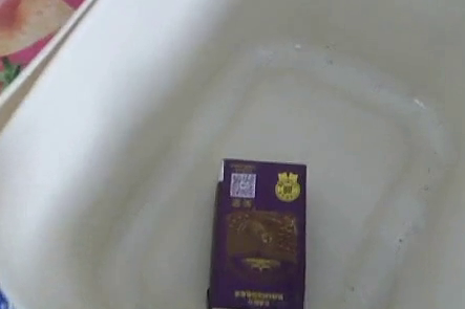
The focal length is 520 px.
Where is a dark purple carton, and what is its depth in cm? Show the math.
Location: (258, 265)
Edges: (214, 236), (305, 241)
Size in the image = √((305 − 214)² + (241 − 236)²) = 91 px
True size ≈ 4.8 cm
Distance from the camera = focal length × true size / size in the image = 520 × 4.8 / 91 = 27.4 cm
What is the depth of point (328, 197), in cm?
31.3
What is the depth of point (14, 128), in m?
0.179
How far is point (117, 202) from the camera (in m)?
0.295
